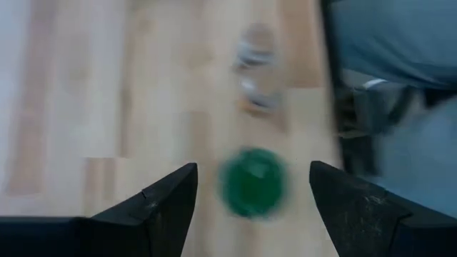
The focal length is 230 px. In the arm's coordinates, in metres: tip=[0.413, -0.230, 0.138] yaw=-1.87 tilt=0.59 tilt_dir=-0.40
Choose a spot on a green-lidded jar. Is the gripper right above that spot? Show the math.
Green-lidded jar: at (253, 171)
Where the gripper would land: (242, 174)
Gap right in the picture: about 0.007 m
Gap up in the picture: about 0.002 m
Picture right, in the arm's axes = (cos(yaw), sin(yaw)) = (cos(-1.87), sin(-1.87)) = (-0.295, -0.956)
Picture up, in the arm's axes = (-sin(yaw), cos(yaw)) = (0.956, -0.295)
Move = gap right * picture right + gap up * picture up = 0.007 * (-0.295, -0.956) + 0.002 * (0.956, -0.295) = (0.000, -0.007) m
Goal = tip + move = (0.413, -0.230) + (0.000, -0.007) = (0.413, -0.237) m
Length of the move = sqrt(0.000^2 + (-0.007)^2) = 0.007 m
Lined up (within 0.02 m)? 0.007 < 0.02, so yes
